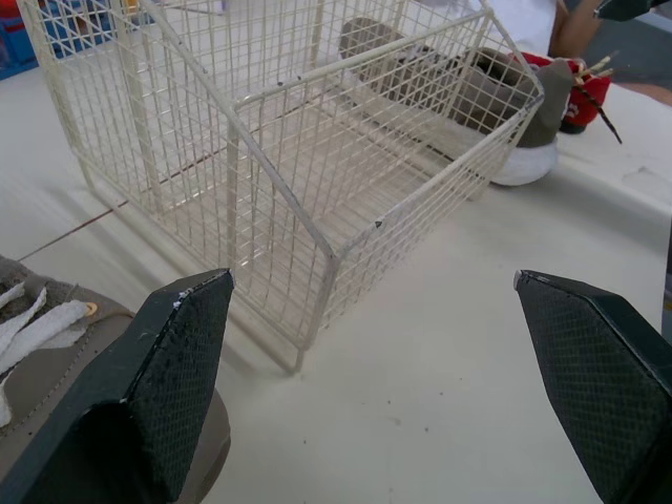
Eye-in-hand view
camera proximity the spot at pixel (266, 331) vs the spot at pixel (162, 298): the spot at pixel (162, 298)
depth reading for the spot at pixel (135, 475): 59 mm
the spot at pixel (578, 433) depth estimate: 76 mm
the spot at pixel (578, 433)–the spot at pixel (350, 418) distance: 169 mm
